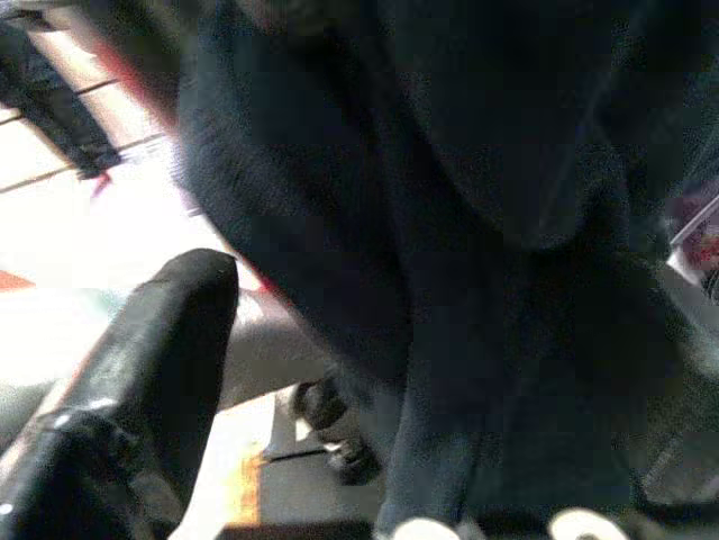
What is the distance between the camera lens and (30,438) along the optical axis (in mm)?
51

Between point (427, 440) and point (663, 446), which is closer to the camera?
point (663, 446)

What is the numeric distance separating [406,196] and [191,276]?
38mm

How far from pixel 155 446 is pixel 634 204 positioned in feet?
0.306

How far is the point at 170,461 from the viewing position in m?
0.063

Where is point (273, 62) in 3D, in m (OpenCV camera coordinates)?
(-0.014, -0.032, 0.073)

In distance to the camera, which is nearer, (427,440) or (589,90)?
(589,90)

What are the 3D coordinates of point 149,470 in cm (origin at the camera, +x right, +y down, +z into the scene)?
(-2.7, 2.7, 5.9)

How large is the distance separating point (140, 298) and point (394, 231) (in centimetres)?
4.1

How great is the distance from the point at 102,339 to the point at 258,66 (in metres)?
0.047

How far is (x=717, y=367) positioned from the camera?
0.057m

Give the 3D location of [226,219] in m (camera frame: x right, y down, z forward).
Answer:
(-0.023, -0.008, 0.078)

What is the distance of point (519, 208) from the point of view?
0.220 ft

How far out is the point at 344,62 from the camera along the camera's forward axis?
6.7 cm

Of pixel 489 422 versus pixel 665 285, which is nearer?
pixel 665 285

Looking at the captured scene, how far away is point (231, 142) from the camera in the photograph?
0.234 feet

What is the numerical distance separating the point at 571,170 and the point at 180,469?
2.75 inches

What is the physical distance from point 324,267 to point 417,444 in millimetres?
47

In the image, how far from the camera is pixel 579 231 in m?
0.079

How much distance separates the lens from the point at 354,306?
93mm

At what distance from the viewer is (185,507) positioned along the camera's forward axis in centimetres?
6.7
